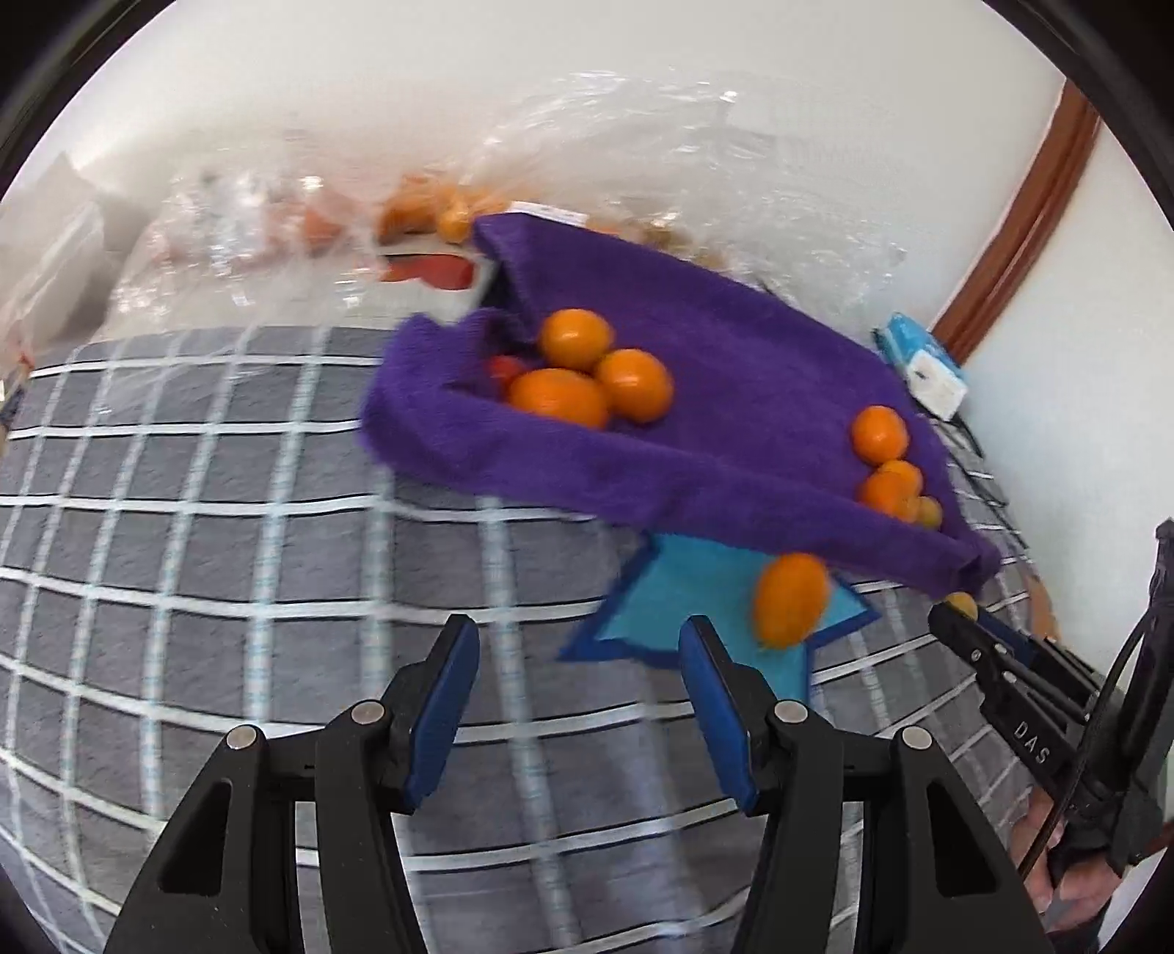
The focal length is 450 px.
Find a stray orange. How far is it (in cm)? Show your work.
Pixel: (548, 392)
Opposite edges: (513, 382), (606, 406)
Size in pixels = √((606 − 513)² + (406 − 382)²) = 96 px
Physical size ≈ 3.8 cm
Distance from the camera = focal length × physical size / size in pixels = 450 × 3.8 / 96 = 17.8 cm
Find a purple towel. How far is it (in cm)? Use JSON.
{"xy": [662, 481], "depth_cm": 16.4}
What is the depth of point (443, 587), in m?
0.144
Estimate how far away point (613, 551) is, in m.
0.172
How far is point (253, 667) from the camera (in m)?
0.107
